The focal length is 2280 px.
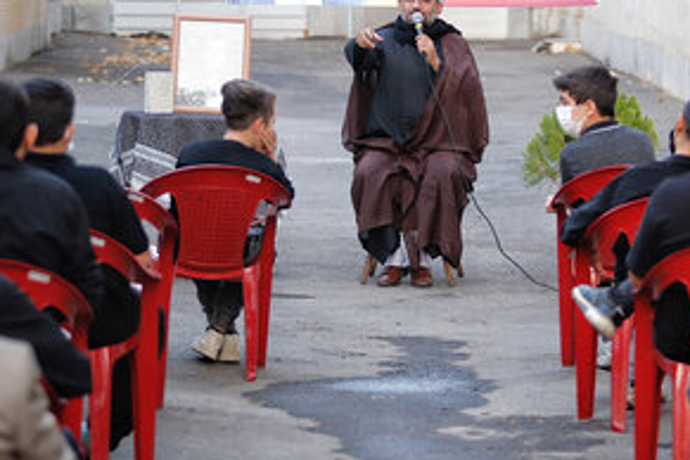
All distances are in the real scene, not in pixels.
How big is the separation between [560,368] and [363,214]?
2603 mm

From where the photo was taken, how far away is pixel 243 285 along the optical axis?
9.52 m

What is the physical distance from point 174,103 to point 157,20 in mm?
23298

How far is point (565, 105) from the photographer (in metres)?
10.00

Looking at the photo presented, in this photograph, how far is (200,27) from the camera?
12826 mm

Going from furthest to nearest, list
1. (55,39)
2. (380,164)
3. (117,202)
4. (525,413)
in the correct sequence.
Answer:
(55,39)
(380,164)
(525,413)
(117,202)

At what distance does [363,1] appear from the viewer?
1275 cm

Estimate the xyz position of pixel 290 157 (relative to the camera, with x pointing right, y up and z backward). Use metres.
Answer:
(-0.45, 0.60, -18.75)

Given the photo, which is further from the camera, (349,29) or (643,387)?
(349,29)

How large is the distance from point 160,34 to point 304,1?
74.8 ft

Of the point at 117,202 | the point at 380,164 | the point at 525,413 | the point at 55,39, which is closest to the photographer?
the point at 117,202

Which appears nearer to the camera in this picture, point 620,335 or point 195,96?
point 620,335

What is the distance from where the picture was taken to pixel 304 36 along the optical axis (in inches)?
1399

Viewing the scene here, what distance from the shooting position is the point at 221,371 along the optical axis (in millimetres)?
9820

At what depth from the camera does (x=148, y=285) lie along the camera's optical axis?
295 inches

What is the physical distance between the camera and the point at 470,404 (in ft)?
30.0

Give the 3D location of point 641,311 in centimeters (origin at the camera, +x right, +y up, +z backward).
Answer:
(96, -26, -735)

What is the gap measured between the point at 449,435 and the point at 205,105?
4.58 m

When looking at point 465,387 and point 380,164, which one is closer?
point 465,387

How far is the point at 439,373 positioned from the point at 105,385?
2.83 m

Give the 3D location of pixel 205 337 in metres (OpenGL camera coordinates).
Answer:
(-0.61, -0.47, -9.93)

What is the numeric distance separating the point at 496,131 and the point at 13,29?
9.36 metres

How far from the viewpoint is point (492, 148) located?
19.7 m
